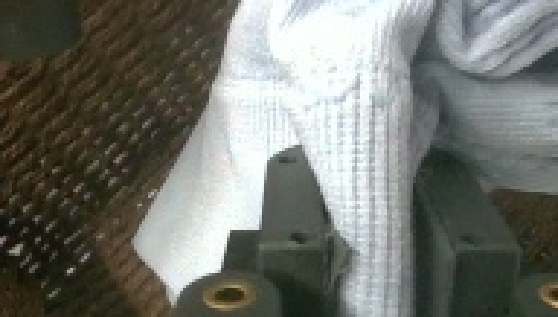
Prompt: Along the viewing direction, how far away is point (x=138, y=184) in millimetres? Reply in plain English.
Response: From the viewpoint of this photo, point (x=138, y=184) is 369 mm away.

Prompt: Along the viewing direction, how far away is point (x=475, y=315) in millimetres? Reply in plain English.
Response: From the viewpoint of this photo, point (x=475, y=315) is 77 mm away.

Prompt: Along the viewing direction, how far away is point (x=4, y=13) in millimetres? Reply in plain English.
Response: From the viewpoint of this photo, point (x=4, y=13) is 136 mm away.

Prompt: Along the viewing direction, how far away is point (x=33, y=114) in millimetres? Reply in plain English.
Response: From the viewpoint of this photo, point (x=33, y=114) is 315 mm away.

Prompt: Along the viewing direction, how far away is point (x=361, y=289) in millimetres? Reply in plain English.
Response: From the viewpoint of this photo, point (x=361, y=289) is 84 mm away.

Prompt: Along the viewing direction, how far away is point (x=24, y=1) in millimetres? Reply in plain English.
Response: From the viewpoint of this photo, point (x=24, y=1) is 135 mm away.

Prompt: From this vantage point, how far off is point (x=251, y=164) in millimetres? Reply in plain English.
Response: The range from the camera to point (x=251, y=164) is 125 mm.

